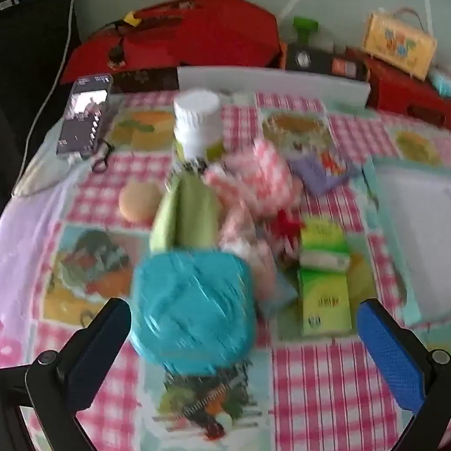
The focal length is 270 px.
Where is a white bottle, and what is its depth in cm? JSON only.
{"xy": [198, 122], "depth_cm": 25.8}
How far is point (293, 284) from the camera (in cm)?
25.4
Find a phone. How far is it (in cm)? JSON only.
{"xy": [84, 117], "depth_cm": 34.8}
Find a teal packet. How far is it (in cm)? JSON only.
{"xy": [194, 310], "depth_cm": 15.3}
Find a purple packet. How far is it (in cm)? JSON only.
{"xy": [320, 172], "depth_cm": 32.6}
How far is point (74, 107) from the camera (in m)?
0.347
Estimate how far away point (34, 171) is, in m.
0.316
